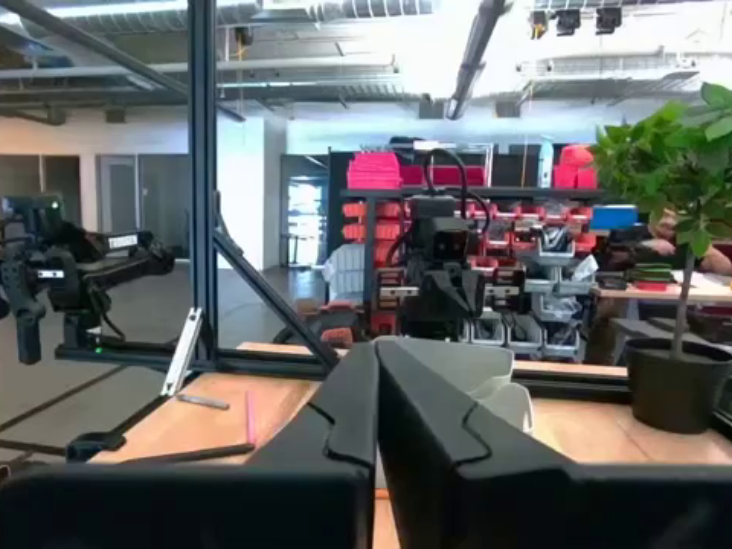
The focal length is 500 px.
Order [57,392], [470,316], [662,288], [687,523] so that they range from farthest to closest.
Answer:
[57,392] → [662,288] → [470,316] → [687,523]

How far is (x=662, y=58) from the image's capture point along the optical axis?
14.800 feet

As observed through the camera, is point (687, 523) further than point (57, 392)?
No

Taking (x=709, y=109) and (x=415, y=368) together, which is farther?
(x=709, y=109)

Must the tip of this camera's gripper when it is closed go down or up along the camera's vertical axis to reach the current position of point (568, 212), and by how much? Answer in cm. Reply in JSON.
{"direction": "up", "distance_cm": 30.2}

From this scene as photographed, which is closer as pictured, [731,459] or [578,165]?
[731,459]

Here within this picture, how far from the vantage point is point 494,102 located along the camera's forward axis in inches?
204.18

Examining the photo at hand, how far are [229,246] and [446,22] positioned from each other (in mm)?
3852

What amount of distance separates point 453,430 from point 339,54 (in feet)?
16.393

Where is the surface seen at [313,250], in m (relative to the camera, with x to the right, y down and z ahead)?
(-0.574, -0.251, 5.255)

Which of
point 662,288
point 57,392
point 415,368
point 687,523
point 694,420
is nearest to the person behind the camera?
point 687,523

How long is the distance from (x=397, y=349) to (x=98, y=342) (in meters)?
0.879

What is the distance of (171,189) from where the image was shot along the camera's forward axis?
16.929 ft

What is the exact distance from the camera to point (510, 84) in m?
4.847

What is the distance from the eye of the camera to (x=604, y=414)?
0.698 m

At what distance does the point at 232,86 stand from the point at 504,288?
497.5cm

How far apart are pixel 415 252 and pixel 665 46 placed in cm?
476.0

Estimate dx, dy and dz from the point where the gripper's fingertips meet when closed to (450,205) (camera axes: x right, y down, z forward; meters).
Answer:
(0.108, -0.110, 0.553)

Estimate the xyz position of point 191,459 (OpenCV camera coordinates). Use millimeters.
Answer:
(-189, 200, 516)

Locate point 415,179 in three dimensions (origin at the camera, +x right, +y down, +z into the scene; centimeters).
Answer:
(28.3, -56.1, 295.3)

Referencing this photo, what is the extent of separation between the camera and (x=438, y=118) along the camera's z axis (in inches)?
205.85

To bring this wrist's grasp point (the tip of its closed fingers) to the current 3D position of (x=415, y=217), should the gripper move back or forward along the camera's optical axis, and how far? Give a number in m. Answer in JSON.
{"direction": "forward", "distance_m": 0.570}

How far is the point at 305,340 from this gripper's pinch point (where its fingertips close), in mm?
677

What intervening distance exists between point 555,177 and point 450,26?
226.0cm

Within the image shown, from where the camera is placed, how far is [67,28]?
11.319ft

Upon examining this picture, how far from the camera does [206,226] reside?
2.490 ft

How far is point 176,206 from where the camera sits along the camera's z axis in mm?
5170
